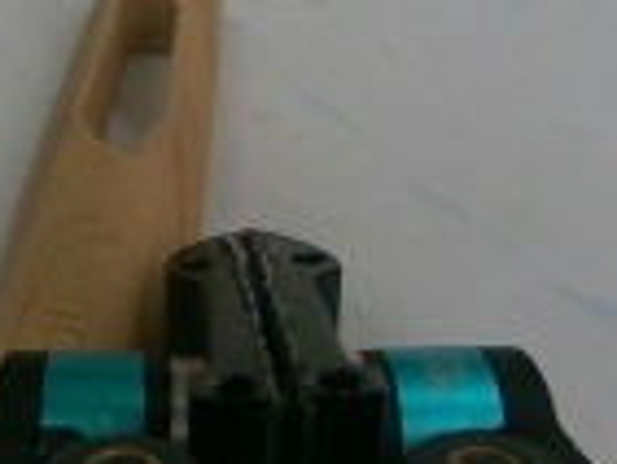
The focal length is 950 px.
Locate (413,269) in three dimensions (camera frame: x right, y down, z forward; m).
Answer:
(0.013, 0.005, 0.124)

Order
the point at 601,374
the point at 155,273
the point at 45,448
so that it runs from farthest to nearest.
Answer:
the point at 601,374
the point at 155,273
the point at 45,448

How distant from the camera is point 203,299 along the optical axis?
8.6 centimetres

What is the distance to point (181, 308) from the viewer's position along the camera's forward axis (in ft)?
0.287

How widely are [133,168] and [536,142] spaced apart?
0.197ft

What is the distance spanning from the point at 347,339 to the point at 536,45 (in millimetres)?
51

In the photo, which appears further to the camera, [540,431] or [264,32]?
[264,32]

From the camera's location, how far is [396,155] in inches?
5.09

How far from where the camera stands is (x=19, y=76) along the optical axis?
12.4 centimetres

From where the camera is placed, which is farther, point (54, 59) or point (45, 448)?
point (54, 59)

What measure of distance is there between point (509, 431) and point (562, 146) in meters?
0.064

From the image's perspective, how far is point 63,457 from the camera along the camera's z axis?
0.063m

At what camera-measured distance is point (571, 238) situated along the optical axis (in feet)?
0.424

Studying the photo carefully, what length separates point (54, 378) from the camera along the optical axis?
0.074 m

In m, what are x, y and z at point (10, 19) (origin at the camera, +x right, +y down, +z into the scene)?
(-0.041, -0.029, 0.127)

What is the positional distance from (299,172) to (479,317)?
0.095ft

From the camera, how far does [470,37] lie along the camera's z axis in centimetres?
13.8

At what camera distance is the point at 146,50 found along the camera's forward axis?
0.128 meters

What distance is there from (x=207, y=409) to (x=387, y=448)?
0.015 m

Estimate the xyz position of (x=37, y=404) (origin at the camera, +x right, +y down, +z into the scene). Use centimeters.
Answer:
(-2.1, 1.4, 7.2)

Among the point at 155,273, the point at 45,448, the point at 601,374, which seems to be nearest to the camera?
the point at 45,448

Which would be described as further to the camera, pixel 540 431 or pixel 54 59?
pixel 54 59

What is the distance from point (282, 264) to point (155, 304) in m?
0.013
